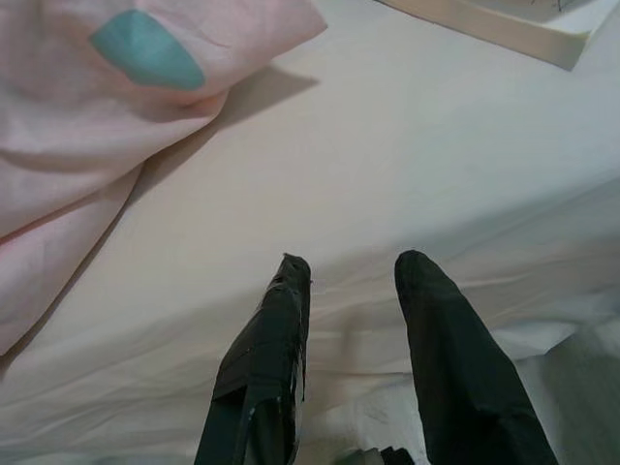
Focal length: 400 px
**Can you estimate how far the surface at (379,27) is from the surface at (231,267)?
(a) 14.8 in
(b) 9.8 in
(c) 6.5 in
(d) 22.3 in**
c

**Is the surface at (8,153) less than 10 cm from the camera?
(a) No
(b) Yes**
a

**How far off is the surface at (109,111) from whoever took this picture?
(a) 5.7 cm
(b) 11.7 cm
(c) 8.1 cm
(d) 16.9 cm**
d

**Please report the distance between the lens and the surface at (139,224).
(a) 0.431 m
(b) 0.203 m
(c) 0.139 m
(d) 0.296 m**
b

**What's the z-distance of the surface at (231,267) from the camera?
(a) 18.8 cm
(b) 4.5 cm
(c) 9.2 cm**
a

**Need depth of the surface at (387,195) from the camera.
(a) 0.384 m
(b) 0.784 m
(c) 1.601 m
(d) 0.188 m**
d

